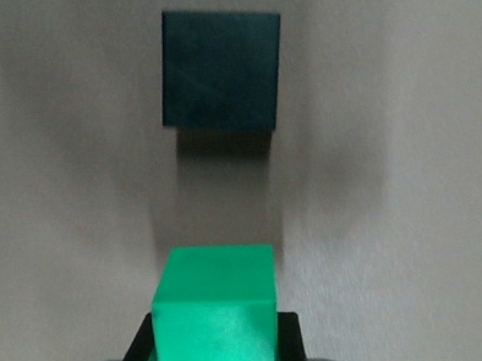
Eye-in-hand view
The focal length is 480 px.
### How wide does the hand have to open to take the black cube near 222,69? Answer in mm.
Roughly 33 millimetres.

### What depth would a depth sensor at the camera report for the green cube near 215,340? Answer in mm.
Roughly 130 millimetres.

